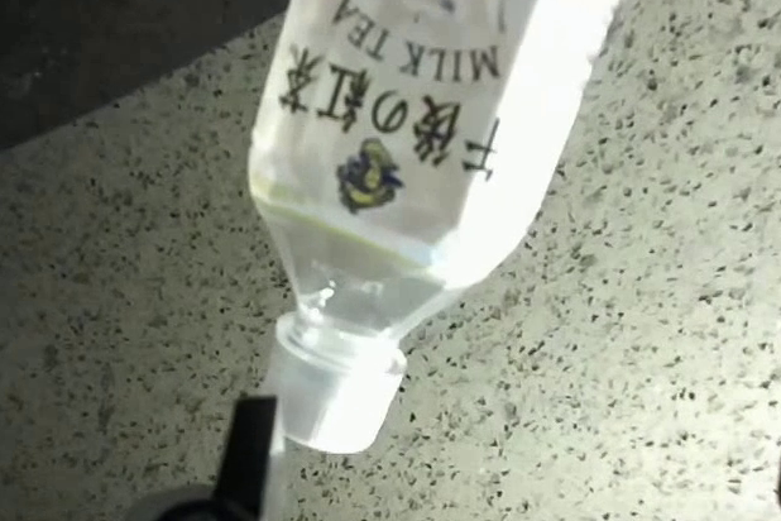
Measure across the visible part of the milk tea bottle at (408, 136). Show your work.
True span ≈ 6.0 cm
Edge pixels: (265, 80), (547, 190)
Span in the image = sqrt((547 - 265)^2 + (190 - 80)^2) = 303 px
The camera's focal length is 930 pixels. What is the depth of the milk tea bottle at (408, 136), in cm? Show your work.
Distance from the camera = focal length * true span / span in the image = 930 * 6.0 / 303 = 18.4 cm
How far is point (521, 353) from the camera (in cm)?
36.5
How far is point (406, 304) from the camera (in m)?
0.194
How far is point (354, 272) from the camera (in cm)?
19.1
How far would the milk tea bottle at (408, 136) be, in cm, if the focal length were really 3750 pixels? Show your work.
Distance from the camera = focal length * true span / span in the image = 3750 * 6.0 / 303 = 74.3 cm
